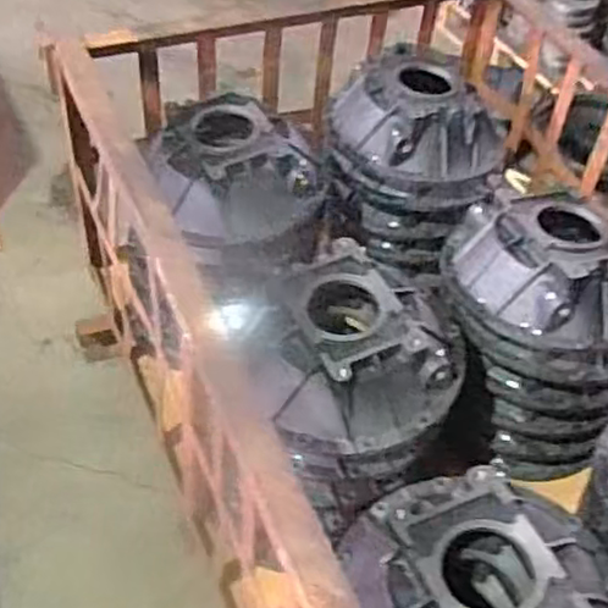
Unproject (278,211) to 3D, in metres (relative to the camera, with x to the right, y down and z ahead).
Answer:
(-0.046, -0.164, 1.523)

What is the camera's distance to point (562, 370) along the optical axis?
1398mm

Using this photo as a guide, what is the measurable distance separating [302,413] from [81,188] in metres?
0.809

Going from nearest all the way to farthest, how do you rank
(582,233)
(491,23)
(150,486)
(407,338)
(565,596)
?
(565,596) < (407,338) < (582,233) < (150,486) < (491,23)

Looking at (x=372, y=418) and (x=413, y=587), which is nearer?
(x=413, y=587)

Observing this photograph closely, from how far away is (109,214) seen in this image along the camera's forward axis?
5.332 feet

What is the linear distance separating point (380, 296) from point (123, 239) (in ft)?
1.930

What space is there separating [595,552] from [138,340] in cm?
105.6

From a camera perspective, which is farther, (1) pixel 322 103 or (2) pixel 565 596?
(1) pixel 322 103

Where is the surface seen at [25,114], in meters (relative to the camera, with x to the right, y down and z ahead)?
(-0.878, -0.587, 2.644)

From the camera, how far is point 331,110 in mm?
1801

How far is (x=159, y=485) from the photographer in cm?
169.4

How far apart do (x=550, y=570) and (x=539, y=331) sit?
48.2 cm

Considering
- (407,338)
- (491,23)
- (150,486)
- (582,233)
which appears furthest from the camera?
(491,23)

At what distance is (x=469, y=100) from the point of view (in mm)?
1692

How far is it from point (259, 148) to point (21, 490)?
87.1cm

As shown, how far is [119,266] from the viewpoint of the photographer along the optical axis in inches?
67.83

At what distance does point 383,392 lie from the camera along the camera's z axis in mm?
1217

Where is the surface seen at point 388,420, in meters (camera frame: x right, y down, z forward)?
(0.129, 0.179, 1.231)

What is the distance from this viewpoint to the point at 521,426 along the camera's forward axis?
60.31 inches

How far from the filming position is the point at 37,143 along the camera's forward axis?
253.3cm

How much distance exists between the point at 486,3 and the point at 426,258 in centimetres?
60.6

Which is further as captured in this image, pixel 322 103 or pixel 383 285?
pixel 322 103
